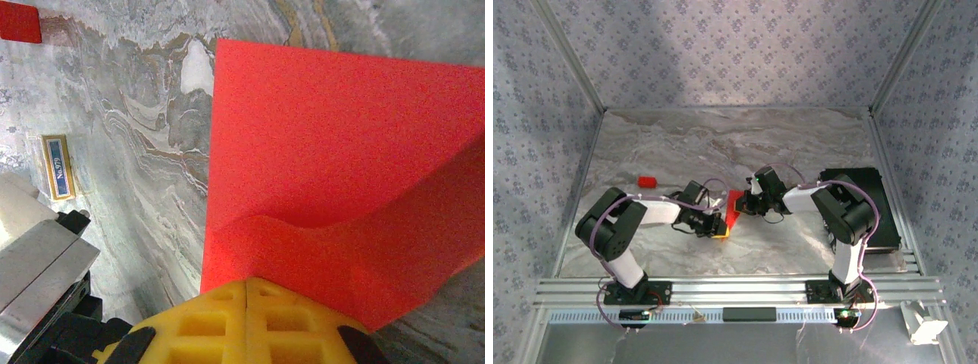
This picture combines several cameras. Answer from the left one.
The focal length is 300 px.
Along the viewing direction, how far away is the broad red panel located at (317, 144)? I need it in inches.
3 in
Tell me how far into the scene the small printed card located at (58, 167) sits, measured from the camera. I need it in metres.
0.26 m
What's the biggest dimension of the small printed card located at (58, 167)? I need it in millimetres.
59 mm
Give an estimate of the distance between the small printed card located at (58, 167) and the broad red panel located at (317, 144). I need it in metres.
0.27 m
